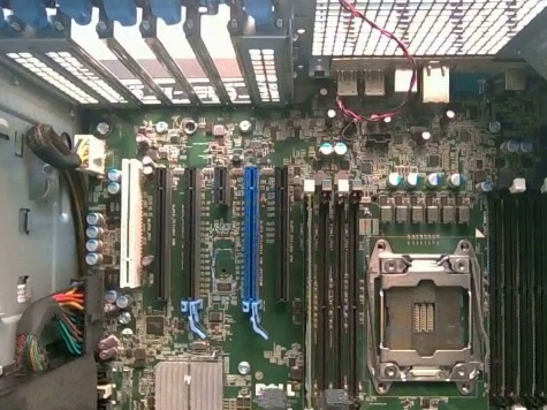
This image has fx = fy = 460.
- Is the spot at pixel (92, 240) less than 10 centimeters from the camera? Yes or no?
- no
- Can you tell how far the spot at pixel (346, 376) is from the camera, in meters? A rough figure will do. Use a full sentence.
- The distance from the camera to the spot at pixel (346, 376) is 0.30 meters.
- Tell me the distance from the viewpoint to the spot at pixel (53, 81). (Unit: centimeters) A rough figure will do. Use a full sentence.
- The camera sees the spot at pixel (53, 81) at a depth of 27 centimeters.
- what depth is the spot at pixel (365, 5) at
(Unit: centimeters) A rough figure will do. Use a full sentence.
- In camera coordinates, the spot at pixel (365, 5) has a depth of 22 centimeters.
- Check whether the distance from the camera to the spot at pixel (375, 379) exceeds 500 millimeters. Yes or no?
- no
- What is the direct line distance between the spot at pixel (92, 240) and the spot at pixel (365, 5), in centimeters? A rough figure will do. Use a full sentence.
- In the real scene, the spot at pixel (92, 240) and the spot at pixel (365, 5) are separated by 22 centimeters, point to point.
